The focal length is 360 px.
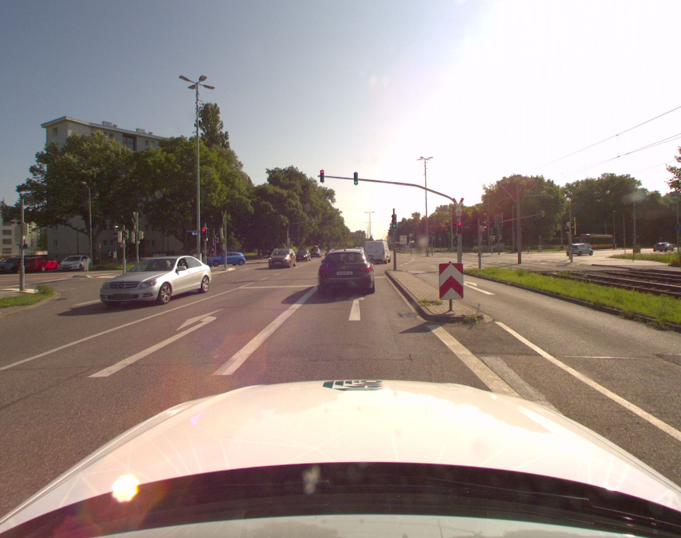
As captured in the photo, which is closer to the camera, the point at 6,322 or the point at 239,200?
the point at 6,322

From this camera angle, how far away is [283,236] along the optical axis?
61426 millimetres

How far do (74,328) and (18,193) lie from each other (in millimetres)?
52773

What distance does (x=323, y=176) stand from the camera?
24196 millimetres

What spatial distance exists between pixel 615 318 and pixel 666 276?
593 inches

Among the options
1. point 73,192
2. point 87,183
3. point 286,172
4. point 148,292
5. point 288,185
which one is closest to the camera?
point 148,292

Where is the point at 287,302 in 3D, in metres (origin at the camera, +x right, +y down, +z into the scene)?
(-1.52, 0.92, 10.40)

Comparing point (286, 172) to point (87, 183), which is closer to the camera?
point (87, 183)

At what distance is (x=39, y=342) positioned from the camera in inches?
264

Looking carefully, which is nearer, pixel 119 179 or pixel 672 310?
pixel 672 310

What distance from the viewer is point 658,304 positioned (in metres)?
7.44

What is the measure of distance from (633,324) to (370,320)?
5106 mm

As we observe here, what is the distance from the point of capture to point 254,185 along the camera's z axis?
58164 millimetres

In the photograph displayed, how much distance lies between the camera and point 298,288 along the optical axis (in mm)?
13943

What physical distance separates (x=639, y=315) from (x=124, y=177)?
59.9 meters

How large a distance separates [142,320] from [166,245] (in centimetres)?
6885

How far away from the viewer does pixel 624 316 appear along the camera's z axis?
25.5ft

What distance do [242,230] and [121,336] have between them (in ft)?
167

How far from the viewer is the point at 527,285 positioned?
12855 millimetres

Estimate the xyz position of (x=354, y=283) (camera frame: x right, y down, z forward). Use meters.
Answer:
(0.39, 0.40, 10.82)

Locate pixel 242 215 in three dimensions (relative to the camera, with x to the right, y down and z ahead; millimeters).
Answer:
(-17186, -9324, 62930)

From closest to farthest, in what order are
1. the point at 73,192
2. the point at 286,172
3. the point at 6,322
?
the point at 6,322, the point at 73,192, the point at 286,172

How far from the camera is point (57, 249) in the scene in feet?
197
